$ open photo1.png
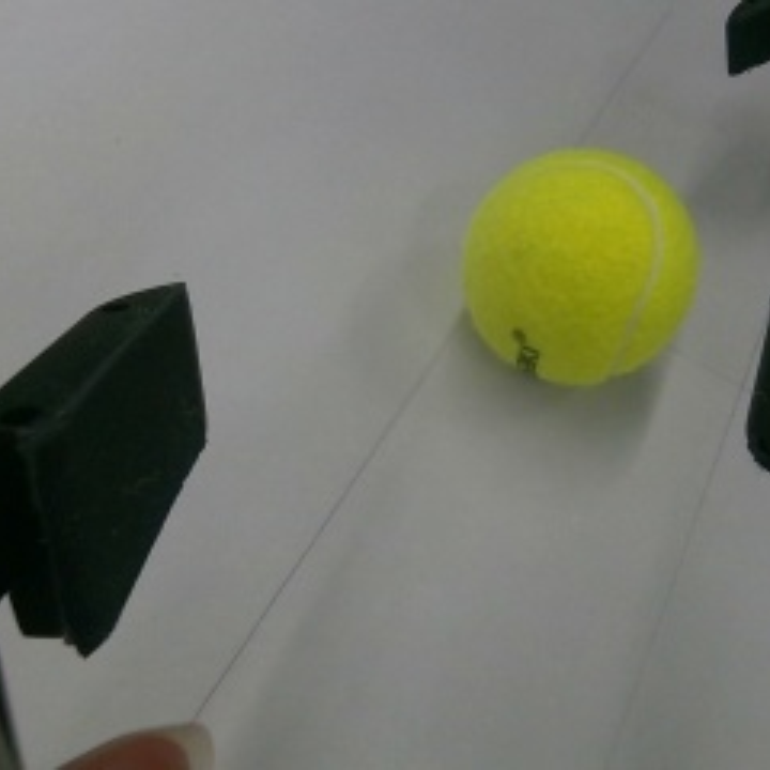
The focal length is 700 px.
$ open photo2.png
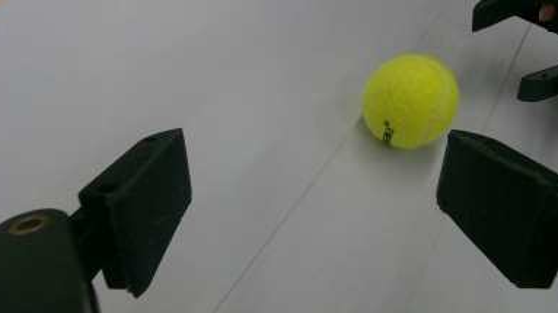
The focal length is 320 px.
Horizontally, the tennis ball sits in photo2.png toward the right.
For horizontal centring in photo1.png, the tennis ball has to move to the left.
